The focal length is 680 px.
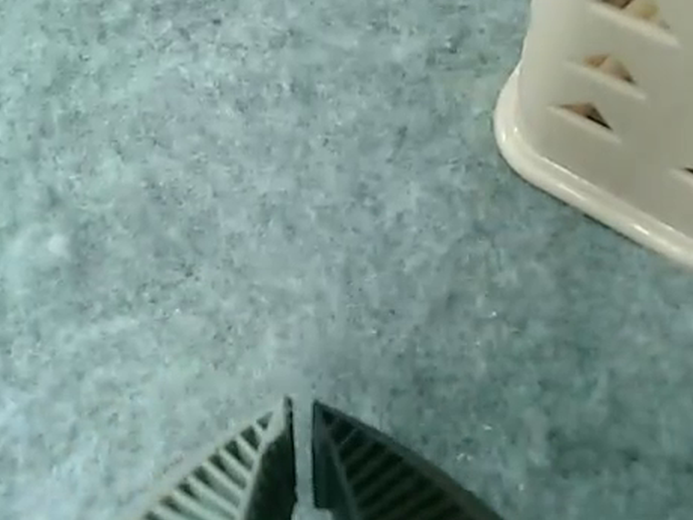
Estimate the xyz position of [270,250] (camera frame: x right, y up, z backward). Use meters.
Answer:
(-0.022, 0.003, -0.194)

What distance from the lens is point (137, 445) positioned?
0.182 meters

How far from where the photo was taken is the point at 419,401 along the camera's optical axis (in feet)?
0.588

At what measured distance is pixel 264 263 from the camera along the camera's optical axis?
0.194m

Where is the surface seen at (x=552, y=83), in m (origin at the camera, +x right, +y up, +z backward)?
(0.050, 0.043, -0.167)

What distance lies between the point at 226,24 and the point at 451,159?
8.2 centimetres

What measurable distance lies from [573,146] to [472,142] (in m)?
0.030

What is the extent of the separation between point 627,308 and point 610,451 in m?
0.038

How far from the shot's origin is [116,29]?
8.63 inches

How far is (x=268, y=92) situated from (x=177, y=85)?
2.8 centimetres

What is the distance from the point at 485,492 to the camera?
6.71 inches

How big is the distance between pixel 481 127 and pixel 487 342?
0.209 feet

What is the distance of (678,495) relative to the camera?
0.167 m

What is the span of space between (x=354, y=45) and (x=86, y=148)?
86mm

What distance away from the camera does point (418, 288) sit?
188 millimetres

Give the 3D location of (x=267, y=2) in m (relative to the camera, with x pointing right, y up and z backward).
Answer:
(-0.024, 0.080, -0.218)

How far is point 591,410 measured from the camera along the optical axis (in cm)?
17.5

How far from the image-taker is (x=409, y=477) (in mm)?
105
